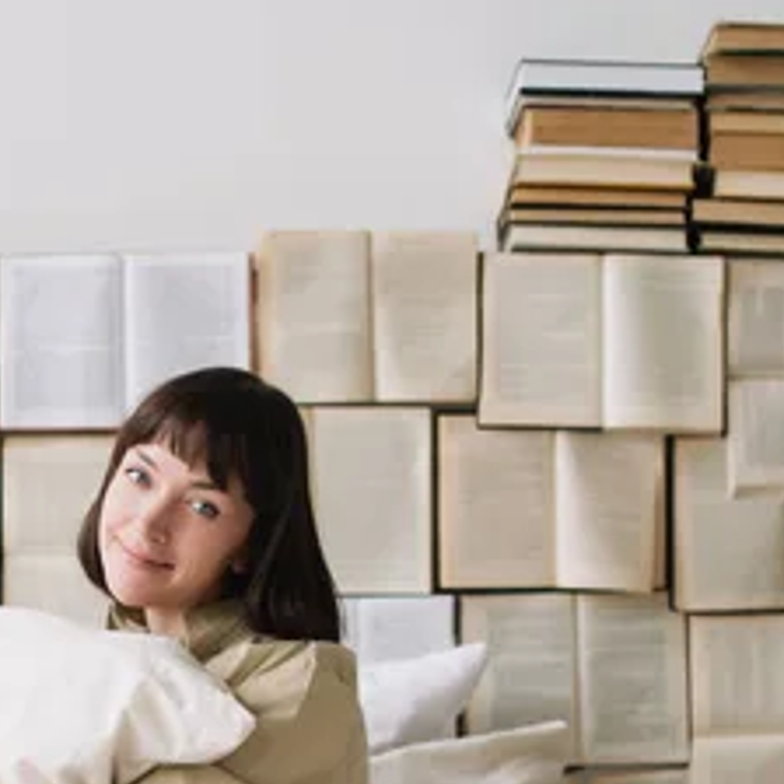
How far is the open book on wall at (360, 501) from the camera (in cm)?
242.8
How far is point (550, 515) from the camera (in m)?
2.42
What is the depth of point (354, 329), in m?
2.43
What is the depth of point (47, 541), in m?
2.43
